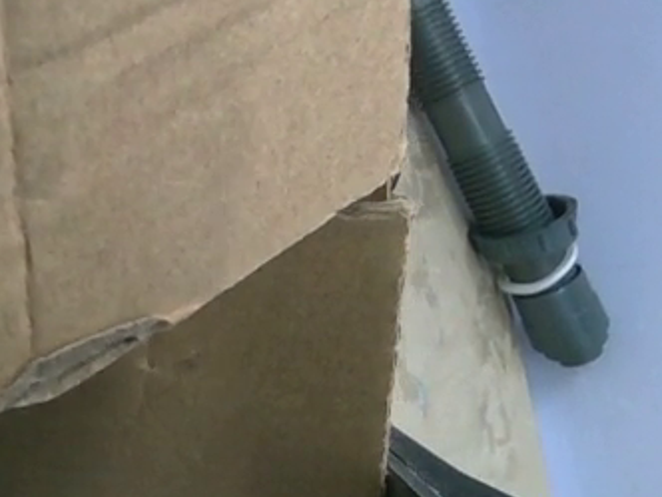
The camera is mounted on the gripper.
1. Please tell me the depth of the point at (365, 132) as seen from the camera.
8.5 centimetres from the camera.
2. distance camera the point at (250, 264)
The depth is 8.5 centimetres.
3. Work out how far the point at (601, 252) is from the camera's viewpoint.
64.7 centimetres or so.
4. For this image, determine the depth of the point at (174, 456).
10.4 centimetres.
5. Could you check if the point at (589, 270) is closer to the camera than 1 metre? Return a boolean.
True
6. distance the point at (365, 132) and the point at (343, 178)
~0.5 centimetres
